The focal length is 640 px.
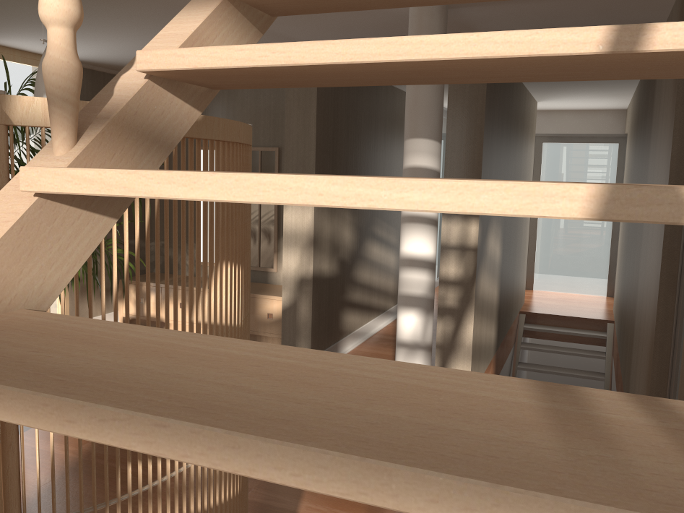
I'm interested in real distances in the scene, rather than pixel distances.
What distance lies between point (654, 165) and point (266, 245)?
3.53 meters

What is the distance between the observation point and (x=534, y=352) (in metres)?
9.26

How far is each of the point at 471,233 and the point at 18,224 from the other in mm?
3754

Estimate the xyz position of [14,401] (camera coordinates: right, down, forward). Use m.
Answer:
(-0.25, 0.11, 0.50)

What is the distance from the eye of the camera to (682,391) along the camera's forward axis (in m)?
2.02

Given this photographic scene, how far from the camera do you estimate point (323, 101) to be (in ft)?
15.4

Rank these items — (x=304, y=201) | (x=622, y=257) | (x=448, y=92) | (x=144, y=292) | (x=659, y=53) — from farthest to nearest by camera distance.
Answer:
(x=622, y=257)
(x=144, y=292)
(x=448, y=92)
(x=659, y=53)
(x=304, y=201)

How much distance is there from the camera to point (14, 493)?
1.15 metres

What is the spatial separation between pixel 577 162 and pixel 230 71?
820 cm

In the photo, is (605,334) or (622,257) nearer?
(622,257)

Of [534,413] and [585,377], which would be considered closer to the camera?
[534,413]

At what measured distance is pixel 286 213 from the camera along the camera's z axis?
4.78 metres

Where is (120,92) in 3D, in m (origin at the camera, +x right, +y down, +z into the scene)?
(-0.33, -0.24, 0.94)

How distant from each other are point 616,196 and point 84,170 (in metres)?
0.55

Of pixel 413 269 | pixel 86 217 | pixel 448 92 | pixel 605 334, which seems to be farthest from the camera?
pixel 605 334

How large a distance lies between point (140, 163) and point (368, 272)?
16.6ft

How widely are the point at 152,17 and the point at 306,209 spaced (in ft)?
5.45

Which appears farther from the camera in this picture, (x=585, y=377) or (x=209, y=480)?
(x=585, y=377)

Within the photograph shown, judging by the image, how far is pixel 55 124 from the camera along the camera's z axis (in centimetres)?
83

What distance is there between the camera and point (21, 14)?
3787 millimetres

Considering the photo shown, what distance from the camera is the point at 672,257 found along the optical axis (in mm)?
2865

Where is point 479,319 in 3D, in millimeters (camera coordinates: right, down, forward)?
(991, 454, 4611)

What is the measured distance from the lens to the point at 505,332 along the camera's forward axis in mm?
6153
